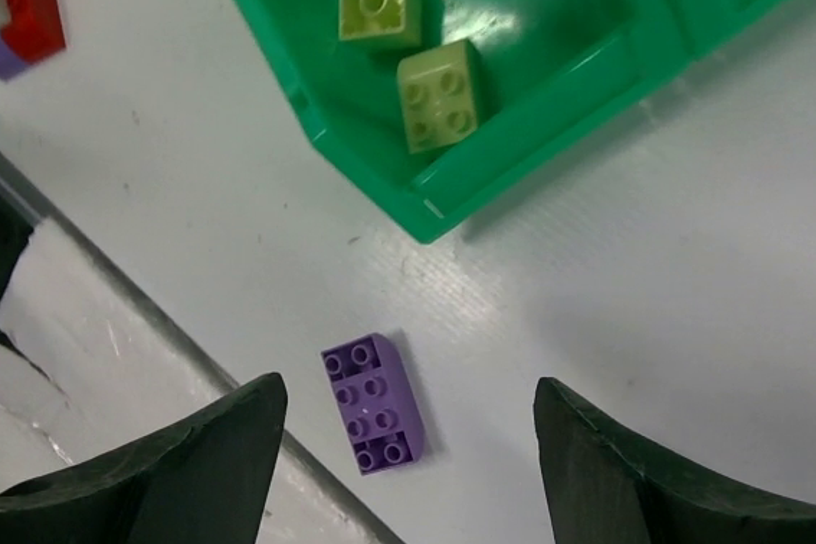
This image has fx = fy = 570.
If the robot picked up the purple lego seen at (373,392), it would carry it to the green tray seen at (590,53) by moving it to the right in the frame.
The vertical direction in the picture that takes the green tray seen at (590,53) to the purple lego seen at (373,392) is down.
